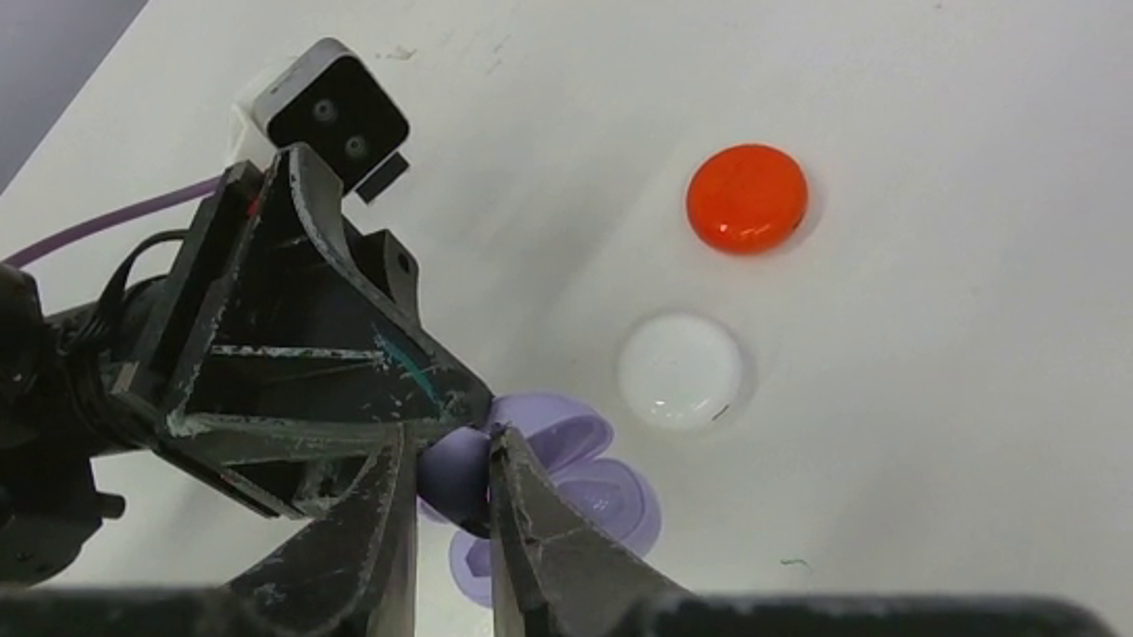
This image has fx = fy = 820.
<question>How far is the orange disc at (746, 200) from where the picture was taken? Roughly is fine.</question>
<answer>13 in.</answer>
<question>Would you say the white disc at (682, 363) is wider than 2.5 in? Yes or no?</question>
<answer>No.</answer>
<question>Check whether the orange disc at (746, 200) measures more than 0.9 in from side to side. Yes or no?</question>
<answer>Yes.</answer>
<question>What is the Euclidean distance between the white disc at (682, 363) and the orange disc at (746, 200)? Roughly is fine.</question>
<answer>3 in.</answer>
